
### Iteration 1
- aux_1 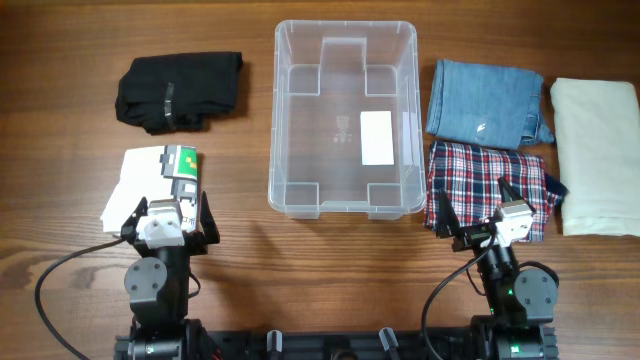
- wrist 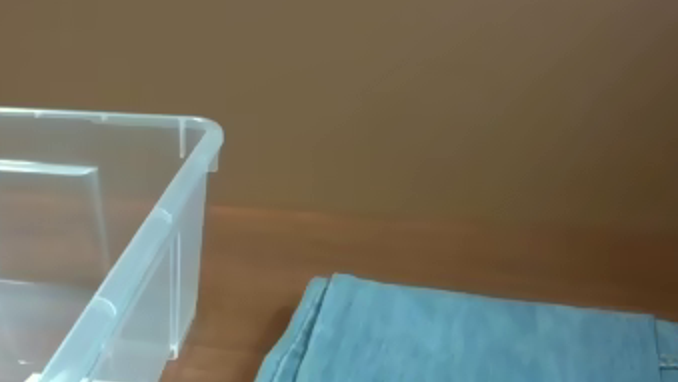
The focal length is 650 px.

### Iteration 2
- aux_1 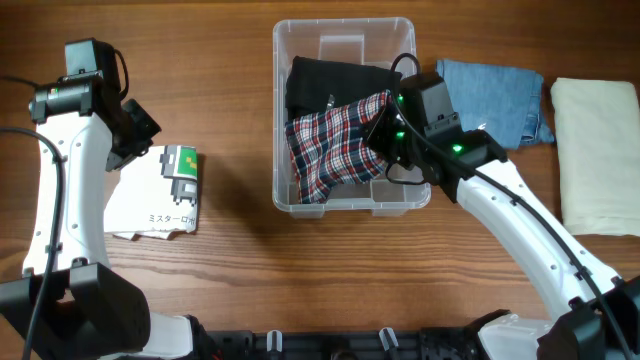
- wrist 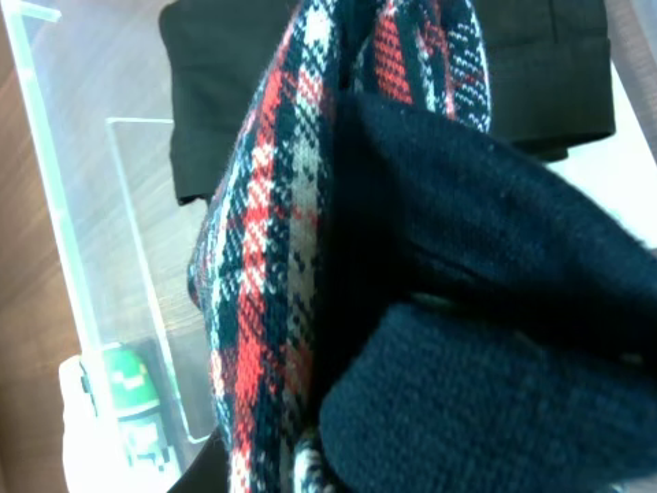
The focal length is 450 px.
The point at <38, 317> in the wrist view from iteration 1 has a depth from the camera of 42.9 cm.
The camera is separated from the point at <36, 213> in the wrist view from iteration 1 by 45.5 cm.
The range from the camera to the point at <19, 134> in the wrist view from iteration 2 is 55.8 cm.
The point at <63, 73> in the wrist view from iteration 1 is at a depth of 57.9 cm.
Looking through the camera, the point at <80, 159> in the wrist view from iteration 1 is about 44.1 cm away.
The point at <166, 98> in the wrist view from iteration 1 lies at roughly 59.0 cm from the camera.
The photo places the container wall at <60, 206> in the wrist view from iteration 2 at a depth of 22.1 cm.
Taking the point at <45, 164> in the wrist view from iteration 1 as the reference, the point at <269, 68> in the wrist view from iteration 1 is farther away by 13.8 cm.
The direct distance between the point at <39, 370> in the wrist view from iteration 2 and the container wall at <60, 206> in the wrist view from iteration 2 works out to 47.5 cm.
